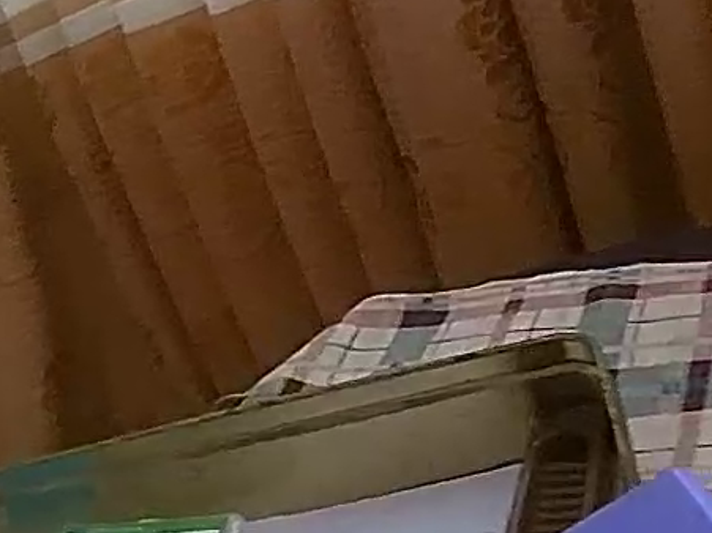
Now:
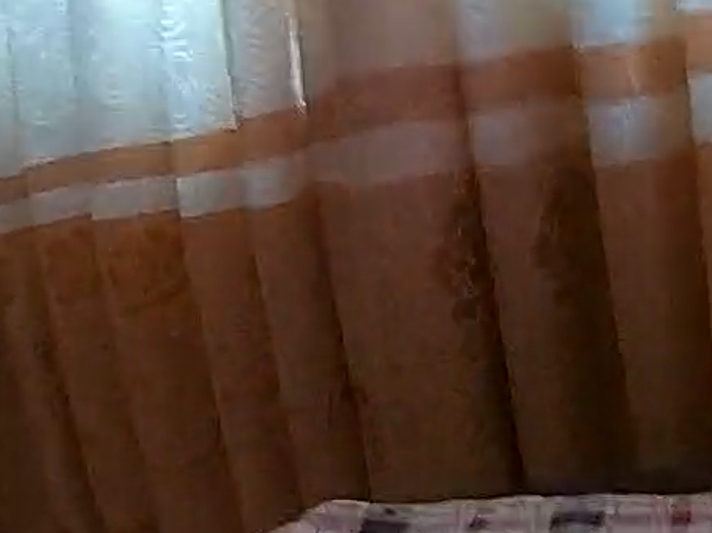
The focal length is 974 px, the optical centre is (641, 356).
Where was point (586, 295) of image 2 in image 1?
[620, 45]
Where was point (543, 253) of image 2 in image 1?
[571, 7]
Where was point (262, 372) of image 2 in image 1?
[311, 153]
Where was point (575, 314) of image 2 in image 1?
[610, 65]
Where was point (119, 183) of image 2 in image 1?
out of view
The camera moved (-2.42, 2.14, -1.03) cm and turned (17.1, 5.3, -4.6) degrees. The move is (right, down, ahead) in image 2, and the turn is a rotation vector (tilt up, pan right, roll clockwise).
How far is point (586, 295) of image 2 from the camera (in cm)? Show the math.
In image 1: (620, 45)
Lens distortion: too large to triangulate
Depth by eye ≈ 60.3 cm
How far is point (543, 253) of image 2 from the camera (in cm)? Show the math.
In image 1: (571, 7)
Lens distortion: too large to triangulate
Depth by eye ≈ 59.4 cm
